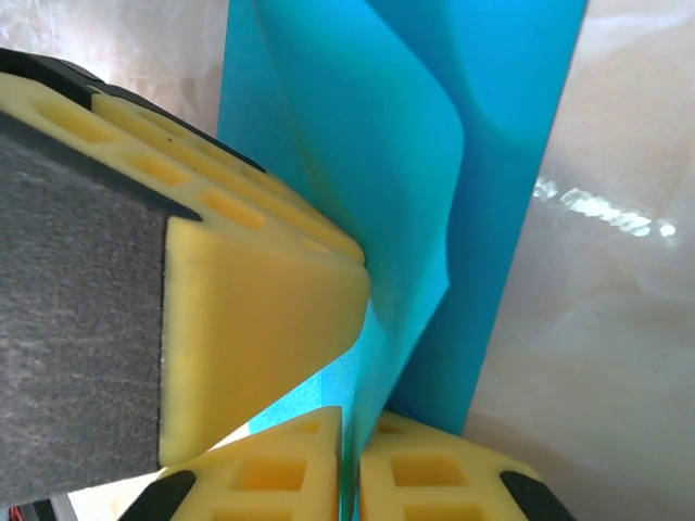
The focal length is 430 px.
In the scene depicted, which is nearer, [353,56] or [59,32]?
[353,56]

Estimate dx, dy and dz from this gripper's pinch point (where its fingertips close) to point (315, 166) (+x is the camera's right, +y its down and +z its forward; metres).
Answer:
(-0.008, -0.059, 0.009)

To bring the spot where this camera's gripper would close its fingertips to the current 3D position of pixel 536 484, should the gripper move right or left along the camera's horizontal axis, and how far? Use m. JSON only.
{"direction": "right", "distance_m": 0.026}

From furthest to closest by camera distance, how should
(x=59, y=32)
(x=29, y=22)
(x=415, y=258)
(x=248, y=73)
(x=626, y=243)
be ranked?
1. (x=29, y=22)
2. (x=59, y=32)
3. (x=248, y=73)
4. (x=415, y=258)
5. (x=626, y=243)

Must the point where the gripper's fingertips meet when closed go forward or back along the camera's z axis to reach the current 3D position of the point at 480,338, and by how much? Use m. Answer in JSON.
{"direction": "back", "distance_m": 0.017}

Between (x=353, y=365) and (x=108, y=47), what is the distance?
6.73 inches

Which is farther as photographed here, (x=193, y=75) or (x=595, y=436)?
(x=193, y=75)

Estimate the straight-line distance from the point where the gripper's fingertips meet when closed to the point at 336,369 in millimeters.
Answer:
14

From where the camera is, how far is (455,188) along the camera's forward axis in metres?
0.076

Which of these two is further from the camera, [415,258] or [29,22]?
[29,22]

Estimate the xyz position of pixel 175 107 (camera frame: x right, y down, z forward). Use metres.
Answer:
(-0.058, -0.053, 0.142)

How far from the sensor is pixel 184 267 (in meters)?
0.048

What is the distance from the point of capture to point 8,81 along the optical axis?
2.23 inches

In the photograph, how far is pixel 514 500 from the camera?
0.056 meters

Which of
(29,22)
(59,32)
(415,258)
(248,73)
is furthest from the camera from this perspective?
(29,22)

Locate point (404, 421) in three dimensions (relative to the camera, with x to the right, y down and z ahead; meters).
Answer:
(0.011, 0.030, 0.081)

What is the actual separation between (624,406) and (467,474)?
0.083ft

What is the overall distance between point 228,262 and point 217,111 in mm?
90

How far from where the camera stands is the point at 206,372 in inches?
2.03

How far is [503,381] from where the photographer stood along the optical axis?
0.244 ft

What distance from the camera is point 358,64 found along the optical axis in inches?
3.47

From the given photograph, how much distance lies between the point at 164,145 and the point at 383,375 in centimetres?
6.1

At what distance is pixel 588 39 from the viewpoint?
6.1 cm

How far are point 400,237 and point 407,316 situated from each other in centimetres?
1.6

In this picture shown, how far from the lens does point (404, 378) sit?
0.290ft

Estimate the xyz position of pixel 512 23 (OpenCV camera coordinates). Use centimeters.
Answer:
(2.6, -3.9, 6.7)
